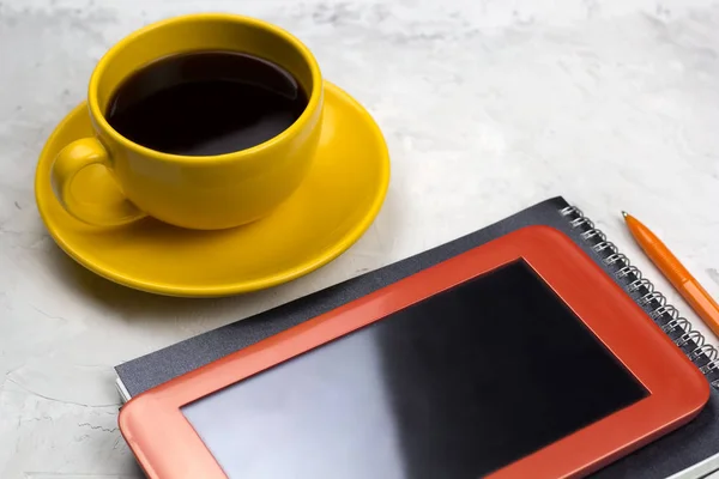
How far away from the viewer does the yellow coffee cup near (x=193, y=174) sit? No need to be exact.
52 cm

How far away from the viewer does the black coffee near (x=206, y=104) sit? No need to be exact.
56 cm

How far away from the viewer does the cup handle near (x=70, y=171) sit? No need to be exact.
52 cm

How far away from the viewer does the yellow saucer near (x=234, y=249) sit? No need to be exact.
55 cm

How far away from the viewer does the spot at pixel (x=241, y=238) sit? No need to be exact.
56 cm

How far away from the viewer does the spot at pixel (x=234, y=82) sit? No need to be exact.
57 cm

